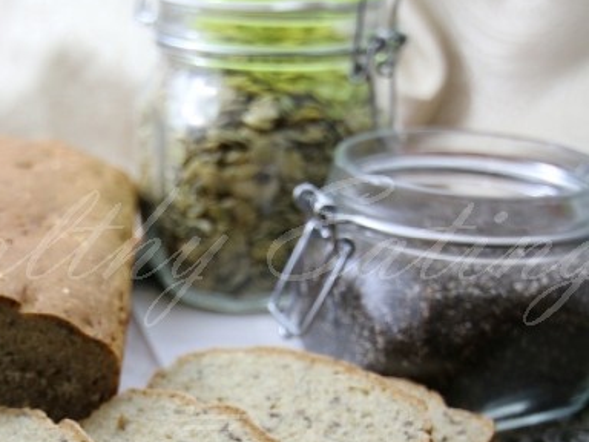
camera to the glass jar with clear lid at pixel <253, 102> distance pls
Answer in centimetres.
65.0
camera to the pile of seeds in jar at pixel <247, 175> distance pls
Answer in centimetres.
65.2
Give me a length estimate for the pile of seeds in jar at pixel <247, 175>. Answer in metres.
0.115
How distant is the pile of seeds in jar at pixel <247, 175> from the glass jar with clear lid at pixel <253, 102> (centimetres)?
3.0
